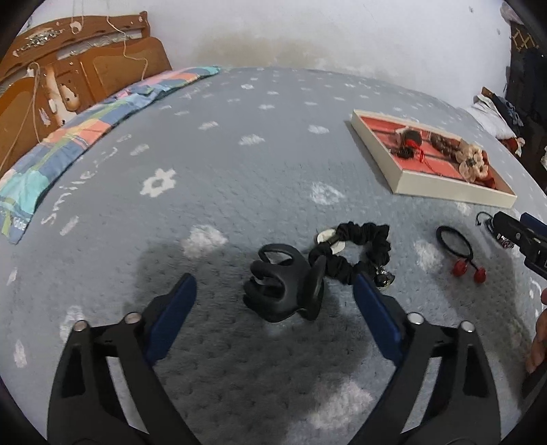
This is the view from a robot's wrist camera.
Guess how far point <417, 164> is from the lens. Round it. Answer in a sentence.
Point <417, 164> has a depth from the camera of 29cm.

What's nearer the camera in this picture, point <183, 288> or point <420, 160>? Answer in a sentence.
In the comparison between point <183, 288> and point <420, 160>, the closer to the camera is point <183, 288>.

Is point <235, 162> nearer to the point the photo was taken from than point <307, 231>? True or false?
False

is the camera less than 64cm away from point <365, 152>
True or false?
True

